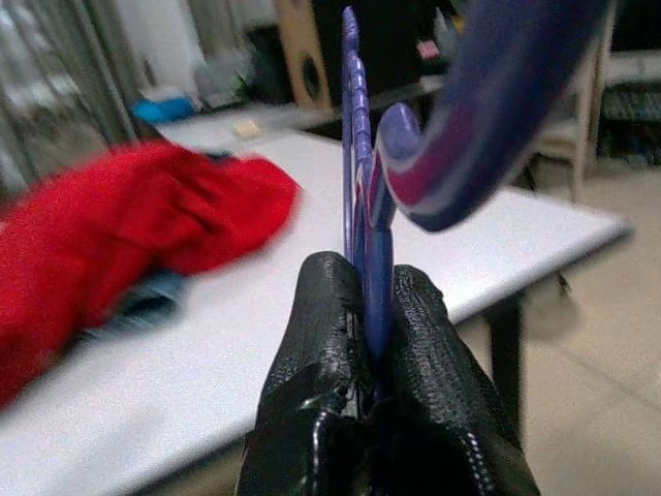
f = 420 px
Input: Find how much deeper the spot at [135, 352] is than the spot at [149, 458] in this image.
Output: 8.9 cm.
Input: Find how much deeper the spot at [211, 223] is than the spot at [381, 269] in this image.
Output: 33.9 cm.
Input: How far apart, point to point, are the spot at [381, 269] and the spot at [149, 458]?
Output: 23.6 cm.
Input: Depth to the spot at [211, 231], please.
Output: 41.0 cm.
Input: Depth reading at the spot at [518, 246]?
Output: 36.2 cm.
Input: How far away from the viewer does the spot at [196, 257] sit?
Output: 39.0 cm.
